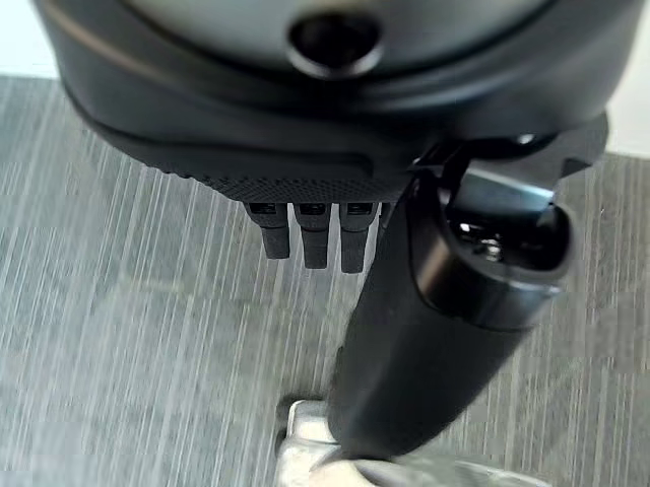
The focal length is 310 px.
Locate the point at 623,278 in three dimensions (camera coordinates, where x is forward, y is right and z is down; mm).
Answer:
(591, 553, 46)

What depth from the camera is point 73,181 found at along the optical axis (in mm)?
590

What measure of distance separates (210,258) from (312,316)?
222 mm

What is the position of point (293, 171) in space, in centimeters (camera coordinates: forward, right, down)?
(6.8, -1.0, -1.8)

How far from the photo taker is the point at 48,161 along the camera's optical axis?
59.2cm

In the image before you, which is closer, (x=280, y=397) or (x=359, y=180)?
(x=359, y=180)

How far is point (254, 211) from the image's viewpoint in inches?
4.86

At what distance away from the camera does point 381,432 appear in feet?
0.276

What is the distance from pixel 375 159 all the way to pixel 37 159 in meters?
0.818

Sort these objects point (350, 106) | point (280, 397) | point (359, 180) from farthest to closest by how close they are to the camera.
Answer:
point (280, 397) > point (359, 180) > point (350, 106)

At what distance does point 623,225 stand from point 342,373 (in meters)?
0.765

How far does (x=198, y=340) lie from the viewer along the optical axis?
0.566 m

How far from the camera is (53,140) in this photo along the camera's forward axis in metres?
0.597

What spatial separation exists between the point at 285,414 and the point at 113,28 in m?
0.611

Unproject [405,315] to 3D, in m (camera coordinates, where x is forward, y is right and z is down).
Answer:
(0.062, 0.014, 0.012)

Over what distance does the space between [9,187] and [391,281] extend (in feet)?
2.777

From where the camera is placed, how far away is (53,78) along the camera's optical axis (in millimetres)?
612

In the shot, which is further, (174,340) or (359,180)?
(174,340)

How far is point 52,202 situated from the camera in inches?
23.02

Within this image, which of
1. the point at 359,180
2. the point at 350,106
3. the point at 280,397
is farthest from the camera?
the point at 280,397

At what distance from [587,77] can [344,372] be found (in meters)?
0.082

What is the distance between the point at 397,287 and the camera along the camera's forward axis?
63mm

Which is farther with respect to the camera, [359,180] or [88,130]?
[88,130]
